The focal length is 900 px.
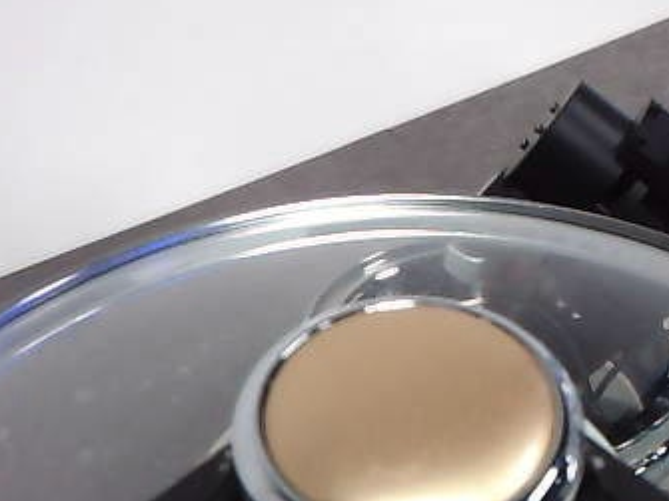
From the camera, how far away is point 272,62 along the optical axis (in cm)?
91.7

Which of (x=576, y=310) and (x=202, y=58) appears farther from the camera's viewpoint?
(x=202, y=58)

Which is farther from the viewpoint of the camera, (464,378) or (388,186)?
(388,186)

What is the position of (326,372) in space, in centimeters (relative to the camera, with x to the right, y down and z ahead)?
(-0.1, 1.5, 10.8)

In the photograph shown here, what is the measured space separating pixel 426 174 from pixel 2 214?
401 mm

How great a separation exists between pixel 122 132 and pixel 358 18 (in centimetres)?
26.3

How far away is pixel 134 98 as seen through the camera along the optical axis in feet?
2.848

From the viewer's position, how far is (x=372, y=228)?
8.73 inches

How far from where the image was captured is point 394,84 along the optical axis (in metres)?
0.998

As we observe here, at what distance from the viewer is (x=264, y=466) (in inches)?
3.89

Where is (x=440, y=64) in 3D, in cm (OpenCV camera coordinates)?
(11.8, -20.7, 101.1)

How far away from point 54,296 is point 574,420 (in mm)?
139

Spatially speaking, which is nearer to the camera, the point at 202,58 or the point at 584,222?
the point at 584,222

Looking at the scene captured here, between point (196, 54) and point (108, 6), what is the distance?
0.093 meters

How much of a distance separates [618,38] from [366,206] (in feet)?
3.247

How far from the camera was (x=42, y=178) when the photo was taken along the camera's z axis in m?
0.865

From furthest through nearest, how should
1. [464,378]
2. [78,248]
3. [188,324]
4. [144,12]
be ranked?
[78,248]
[144,12]
[188,324]
[464,378]

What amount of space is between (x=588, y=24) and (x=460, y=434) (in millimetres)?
1069

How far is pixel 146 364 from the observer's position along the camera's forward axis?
0.667 ft

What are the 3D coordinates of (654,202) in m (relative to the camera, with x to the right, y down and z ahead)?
(0.165, -0.025, 0.459)

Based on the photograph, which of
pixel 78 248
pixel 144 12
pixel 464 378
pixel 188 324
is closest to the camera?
pixel 464 378

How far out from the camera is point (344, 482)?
9.5 cm

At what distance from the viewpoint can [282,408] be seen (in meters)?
0.104
